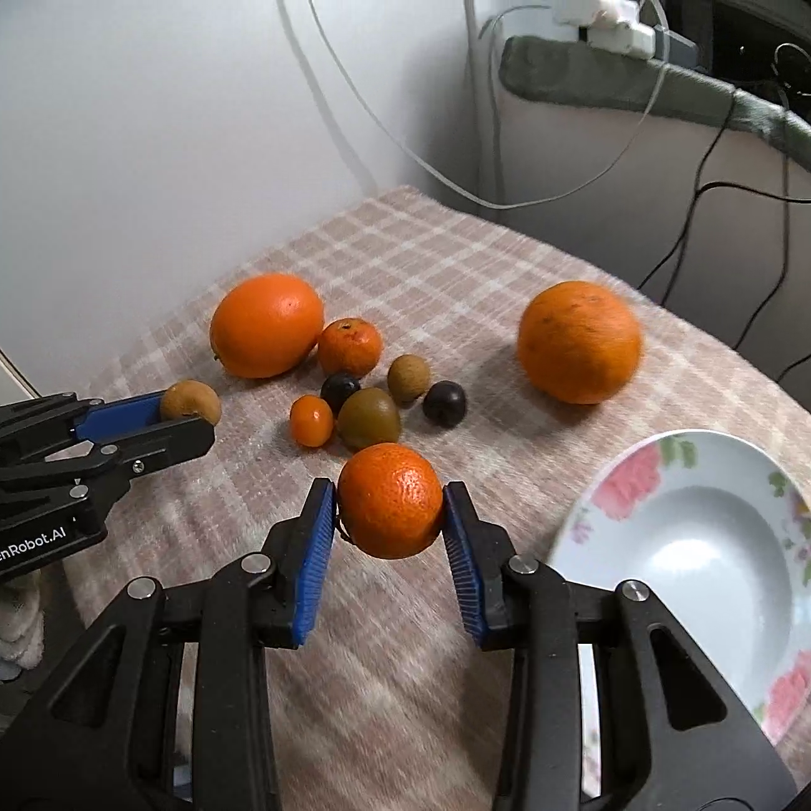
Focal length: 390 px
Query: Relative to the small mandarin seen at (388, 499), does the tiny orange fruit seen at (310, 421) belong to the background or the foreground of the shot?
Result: The background.
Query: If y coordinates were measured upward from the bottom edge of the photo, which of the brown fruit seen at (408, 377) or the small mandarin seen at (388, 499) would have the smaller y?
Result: The small mandarin.
